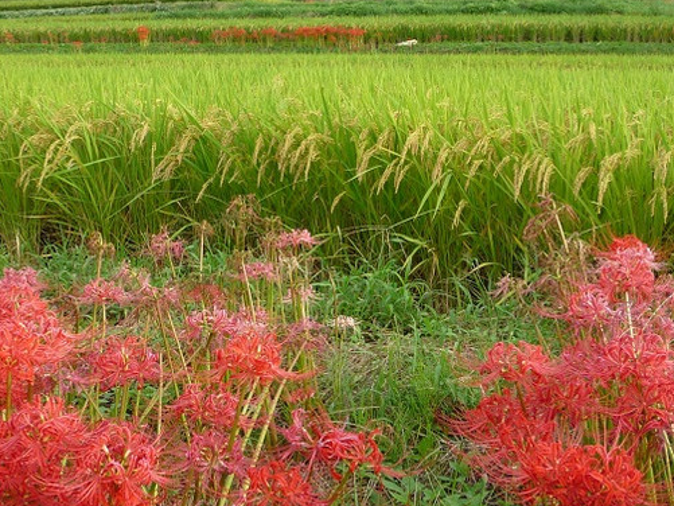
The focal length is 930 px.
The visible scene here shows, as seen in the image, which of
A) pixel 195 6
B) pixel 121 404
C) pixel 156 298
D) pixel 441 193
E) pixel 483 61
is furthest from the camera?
pixel 195 6

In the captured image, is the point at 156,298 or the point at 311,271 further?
the point at 311,271

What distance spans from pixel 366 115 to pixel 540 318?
4.23 ft

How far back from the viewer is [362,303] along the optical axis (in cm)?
274

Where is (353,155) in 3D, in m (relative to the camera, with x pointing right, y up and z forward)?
(0.06, 0.34, 3.27)

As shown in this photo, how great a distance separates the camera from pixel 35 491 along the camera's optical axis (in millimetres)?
760

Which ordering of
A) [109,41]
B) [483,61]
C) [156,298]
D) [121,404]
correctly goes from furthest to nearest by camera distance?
[109,41] → [483,61] → [156,298] → [121,404]

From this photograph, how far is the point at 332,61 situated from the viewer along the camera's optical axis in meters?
9.28

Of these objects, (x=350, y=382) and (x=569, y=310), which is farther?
(x=350, y=382)

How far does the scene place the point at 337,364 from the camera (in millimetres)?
2153

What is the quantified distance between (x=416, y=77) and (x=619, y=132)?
2470mm

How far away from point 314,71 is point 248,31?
920cm

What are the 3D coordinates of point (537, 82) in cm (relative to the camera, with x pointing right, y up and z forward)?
(107, 91, 500)

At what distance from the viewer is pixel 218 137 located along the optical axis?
346cm

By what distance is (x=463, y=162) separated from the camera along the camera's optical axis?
3052 mm

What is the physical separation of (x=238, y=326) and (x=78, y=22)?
18.5m

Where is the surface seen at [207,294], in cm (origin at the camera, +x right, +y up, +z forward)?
(-23, -7, 167)

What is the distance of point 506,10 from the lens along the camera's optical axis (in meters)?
19.8

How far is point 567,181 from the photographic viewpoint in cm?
287

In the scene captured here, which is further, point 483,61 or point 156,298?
point 483,61

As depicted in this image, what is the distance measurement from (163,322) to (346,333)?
107 centimetres

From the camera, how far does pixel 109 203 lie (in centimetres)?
344

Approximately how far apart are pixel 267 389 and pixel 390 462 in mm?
883
